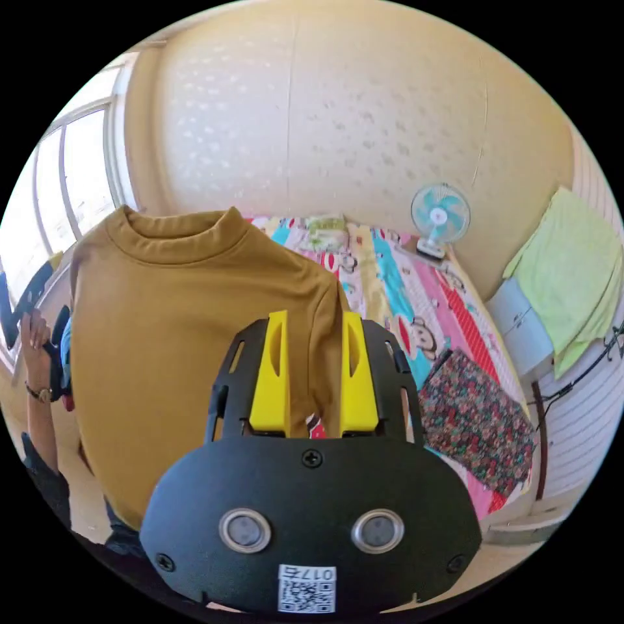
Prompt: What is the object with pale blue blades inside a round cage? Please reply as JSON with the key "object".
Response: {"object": "electric fan"}

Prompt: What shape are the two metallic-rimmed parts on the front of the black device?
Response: Round, like circles

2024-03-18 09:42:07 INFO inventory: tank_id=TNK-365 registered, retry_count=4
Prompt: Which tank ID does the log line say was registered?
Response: The log line says tank TNK-365 was registered.

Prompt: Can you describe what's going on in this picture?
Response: A black gripper with yellow fingers is in the foreground of a fisheye view of a bright bedroom, with a mustard-brown top held up in front of it. Behind it is a bed with a colorful cartoon monkey cover, with a fan and a folded floral cloth on it. Tall windows are on the left, and a pale green cloth hangs on the right.

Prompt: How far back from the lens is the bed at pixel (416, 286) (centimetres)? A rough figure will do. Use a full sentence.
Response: Relative to the camera, the bed at pixel (416, 286) sits at a depth of 86 cm.

